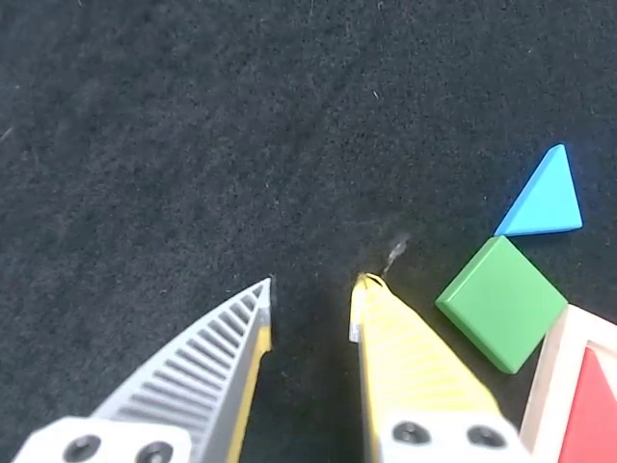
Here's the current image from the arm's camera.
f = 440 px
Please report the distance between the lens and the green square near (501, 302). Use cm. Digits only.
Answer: 15.2
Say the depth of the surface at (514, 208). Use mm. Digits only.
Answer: 164
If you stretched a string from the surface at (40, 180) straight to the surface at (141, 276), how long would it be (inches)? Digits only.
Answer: 1.8
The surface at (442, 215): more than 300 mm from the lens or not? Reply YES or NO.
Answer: NO
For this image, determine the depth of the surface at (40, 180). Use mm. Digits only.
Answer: 141
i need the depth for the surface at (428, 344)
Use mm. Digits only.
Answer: 103
